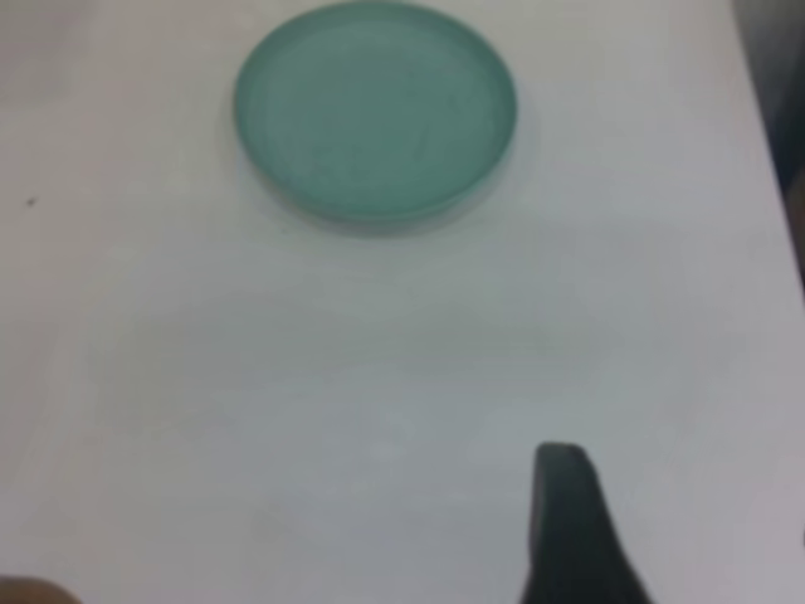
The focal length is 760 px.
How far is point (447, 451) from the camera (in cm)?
44.7
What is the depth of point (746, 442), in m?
0.450
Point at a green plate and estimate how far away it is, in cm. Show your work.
Position in the image: (375, 107)
Opposite edges: (235, 111), (516, 111)
Size in the image = 516 - 235 = 281 px
Physical size: about 20.0 cm
Distance from the camera = focal length * physical size / size in the image = 760 * 20.0 / 281 = 54.1 cm
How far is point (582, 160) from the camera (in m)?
0.545
